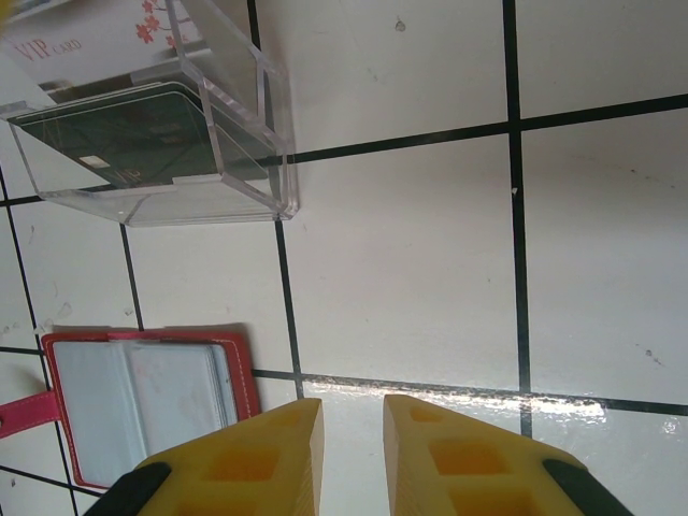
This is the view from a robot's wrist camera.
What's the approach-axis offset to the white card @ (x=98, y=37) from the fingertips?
10.0 cm
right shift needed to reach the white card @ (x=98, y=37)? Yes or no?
no
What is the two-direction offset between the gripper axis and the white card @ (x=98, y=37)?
left by 8.9 cm; up by 7.7 cm
